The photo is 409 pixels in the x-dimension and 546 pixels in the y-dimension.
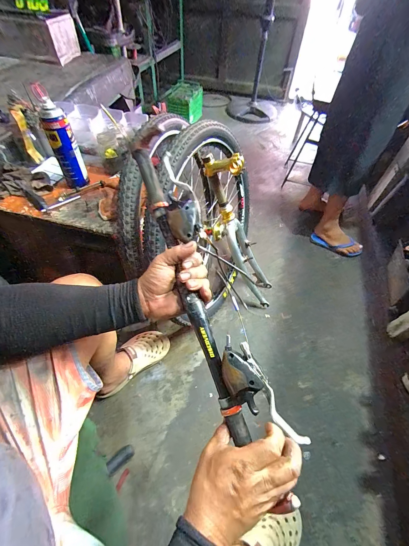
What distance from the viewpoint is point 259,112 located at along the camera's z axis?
2.233 metres

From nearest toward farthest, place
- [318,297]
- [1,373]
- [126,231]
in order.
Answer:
[1,373] < [126,231] < [318,297]

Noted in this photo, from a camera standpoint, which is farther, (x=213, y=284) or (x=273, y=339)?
(x=213, y=284)

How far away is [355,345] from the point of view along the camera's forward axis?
1051mm

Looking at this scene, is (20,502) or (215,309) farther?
(215,309)

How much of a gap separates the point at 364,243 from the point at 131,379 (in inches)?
50.37

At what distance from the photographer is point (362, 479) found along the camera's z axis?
787 millimetres

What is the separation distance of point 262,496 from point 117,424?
25.92 inches

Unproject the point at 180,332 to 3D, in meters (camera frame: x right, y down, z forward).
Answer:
(-0.095, 0.232, 1.035)

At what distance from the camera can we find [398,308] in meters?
0.990

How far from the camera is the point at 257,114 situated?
2.251 meters

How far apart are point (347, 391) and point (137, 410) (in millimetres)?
721

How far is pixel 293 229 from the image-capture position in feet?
5.178

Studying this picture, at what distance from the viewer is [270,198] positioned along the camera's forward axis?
1.577 meters

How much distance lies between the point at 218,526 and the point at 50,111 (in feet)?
2.806

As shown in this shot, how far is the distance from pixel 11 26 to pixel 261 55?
165.2 cm

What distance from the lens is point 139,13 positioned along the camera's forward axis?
1730 millimetres

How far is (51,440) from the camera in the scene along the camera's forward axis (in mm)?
434

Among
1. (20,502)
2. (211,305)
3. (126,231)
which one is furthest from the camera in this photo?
(211,305)

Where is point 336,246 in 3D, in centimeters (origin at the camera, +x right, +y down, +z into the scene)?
(65.8, -13.3, 132.7)

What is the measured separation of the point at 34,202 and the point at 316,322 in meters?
1.080

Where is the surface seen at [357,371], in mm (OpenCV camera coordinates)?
(564, 362, 979)

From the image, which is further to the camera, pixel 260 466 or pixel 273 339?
pixel 273 339
